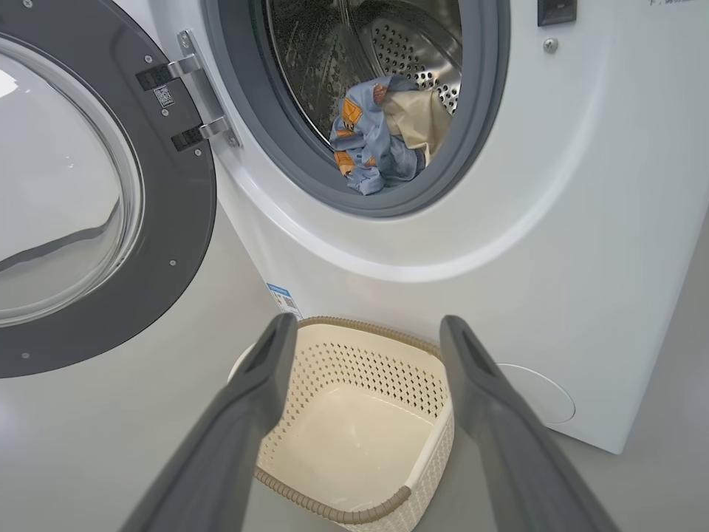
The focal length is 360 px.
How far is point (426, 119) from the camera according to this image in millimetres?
377

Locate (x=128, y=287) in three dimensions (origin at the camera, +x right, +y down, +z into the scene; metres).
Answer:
(-0.290, 0.028, 0.458)

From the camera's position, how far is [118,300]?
45.9 cm

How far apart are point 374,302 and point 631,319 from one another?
275mm

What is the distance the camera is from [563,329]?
31.2 cm

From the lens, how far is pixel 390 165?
411mm

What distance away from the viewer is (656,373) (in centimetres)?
44.1

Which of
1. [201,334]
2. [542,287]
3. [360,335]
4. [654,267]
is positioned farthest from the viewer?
[201,334]

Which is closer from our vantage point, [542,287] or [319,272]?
[542,287]

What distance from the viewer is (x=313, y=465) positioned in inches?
19.41

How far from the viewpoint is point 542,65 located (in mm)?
220

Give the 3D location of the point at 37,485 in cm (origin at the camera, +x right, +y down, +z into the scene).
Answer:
(-53.2, 36.8, 57.9)

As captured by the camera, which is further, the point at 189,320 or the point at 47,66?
the point at 189,320

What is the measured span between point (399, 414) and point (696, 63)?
478 millimetres

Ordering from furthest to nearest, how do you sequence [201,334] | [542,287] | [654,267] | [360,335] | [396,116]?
[201,334] > [360,335] > [396,116] > [542,287] > [654,267]

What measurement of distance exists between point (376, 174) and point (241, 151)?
188 millimetres

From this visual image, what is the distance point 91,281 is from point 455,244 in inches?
16.87

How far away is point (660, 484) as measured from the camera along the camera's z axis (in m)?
0.352

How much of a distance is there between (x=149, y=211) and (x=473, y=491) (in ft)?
1.643

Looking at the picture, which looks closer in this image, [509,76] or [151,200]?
[509,76]

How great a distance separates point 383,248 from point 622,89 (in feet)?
0.881

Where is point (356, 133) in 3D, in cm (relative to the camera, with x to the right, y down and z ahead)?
(0.3, -15.6, 42.1)

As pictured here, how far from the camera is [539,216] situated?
0.872 feet
